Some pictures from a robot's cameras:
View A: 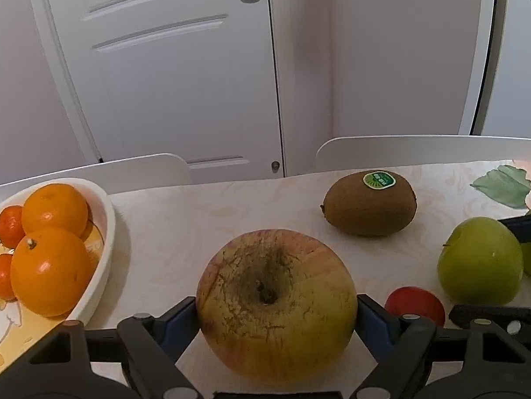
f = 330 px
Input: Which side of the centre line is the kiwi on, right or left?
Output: right
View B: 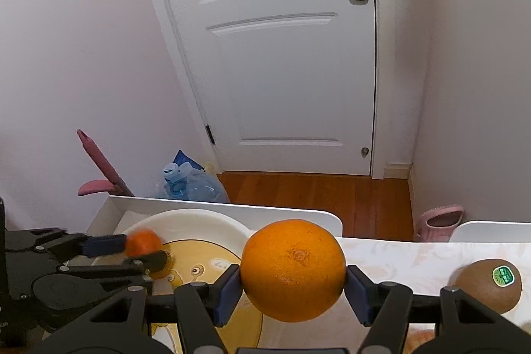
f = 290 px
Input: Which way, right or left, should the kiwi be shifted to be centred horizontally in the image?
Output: left
